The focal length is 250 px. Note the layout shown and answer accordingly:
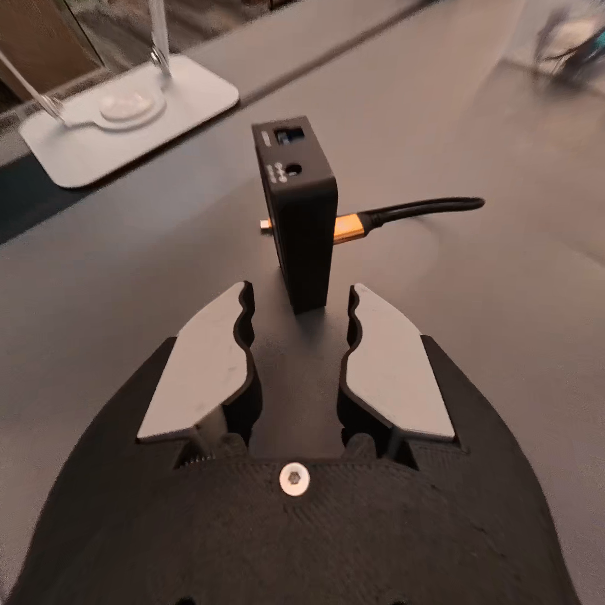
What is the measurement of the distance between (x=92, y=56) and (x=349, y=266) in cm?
275.5

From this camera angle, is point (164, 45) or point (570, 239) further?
point (164, 45)

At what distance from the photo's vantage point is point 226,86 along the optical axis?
312 mm

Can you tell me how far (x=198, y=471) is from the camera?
0.167 ft

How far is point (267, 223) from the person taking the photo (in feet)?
0.709

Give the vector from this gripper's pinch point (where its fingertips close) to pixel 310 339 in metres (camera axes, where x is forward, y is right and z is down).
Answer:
(0.032, 0.006, 0.035)

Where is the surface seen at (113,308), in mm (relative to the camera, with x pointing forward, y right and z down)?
(194, -145, 5)

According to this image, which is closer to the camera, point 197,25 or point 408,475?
point 408,475

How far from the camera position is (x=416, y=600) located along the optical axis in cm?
3.7

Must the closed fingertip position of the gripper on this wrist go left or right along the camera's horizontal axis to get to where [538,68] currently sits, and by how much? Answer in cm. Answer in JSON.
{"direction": "right", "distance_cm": 27.1}

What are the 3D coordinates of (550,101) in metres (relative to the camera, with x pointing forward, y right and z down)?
(0.269, 0.262, -0.213)

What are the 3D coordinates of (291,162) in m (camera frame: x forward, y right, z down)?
(0.094, -0.004, -0.052)

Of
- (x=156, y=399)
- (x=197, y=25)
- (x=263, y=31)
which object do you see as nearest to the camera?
(x=156, y=399)

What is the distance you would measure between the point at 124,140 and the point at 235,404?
34.0cm

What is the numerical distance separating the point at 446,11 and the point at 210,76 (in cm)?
35.9

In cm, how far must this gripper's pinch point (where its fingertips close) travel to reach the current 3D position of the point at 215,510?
11.0

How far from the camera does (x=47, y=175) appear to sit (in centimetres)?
26.6

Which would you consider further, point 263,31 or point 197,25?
point 197,25

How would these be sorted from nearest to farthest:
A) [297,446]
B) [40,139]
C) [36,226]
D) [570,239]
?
[297,446] → [570,239] → [36,226] → [40,139]

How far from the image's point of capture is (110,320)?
190mm

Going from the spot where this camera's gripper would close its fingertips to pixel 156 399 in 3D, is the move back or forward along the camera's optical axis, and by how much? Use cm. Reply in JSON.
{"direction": "back", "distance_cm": 7.4}

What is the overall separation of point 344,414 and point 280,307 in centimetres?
12.0

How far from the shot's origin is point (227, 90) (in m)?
0.308

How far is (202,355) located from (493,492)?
81 millimetres

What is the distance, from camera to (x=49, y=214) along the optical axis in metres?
0.241

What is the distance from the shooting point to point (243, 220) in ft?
0.737
